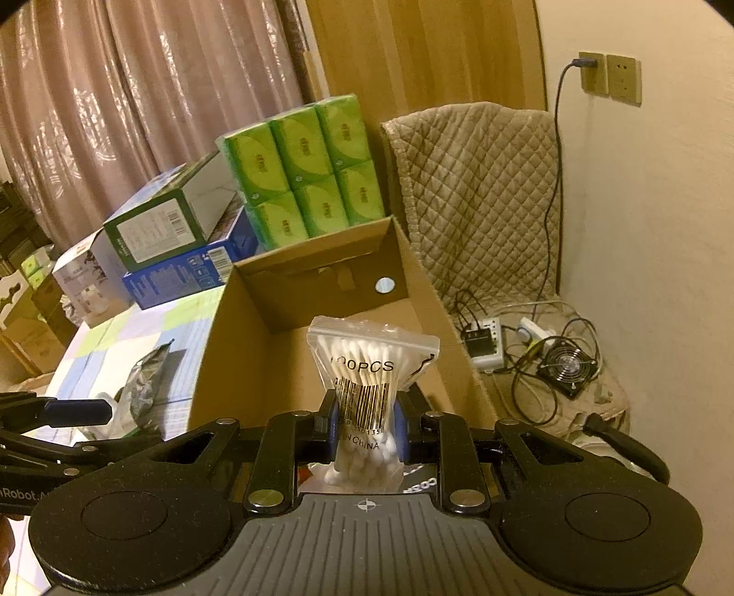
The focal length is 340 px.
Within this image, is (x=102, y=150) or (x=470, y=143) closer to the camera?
(x=470, y=143)

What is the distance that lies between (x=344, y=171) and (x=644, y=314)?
657 mm

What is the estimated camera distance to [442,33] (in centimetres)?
51.5

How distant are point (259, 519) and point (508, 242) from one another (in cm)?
83.9

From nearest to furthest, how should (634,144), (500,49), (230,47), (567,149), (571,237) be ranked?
1. (634,144)
2. (500,49)
3. (567,149)
4. (571,237)
5. (230,47)

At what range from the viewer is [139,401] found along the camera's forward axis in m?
0.387

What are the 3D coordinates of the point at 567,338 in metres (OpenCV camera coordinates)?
(0.473, 0.048, 0.706)

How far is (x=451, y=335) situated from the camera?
253 millimetres

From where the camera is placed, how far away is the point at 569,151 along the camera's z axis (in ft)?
2.038

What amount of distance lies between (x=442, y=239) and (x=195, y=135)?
126.1cm

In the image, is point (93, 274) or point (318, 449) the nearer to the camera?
point (318, 449)

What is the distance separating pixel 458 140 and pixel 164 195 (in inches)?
23.00

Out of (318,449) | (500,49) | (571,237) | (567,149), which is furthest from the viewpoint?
(571,237)

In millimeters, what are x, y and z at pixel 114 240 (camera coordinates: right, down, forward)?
(-496, -154, 533)

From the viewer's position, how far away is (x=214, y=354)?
0.310 meters

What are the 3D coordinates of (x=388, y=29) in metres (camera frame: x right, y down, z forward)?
(0.046, -0.578, 0.506)

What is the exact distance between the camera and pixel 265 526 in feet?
0.161

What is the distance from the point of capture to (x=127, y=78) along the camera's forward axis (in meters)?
0.969

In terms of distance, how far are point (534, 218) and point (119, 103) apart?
5.662 ft

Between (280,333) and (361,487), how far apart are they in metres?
0.387

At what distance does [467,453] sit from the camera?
7.2 centimetres

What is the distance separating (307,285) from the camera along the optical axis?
1.455 feet

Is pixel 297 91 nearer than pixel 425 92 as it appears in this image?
No
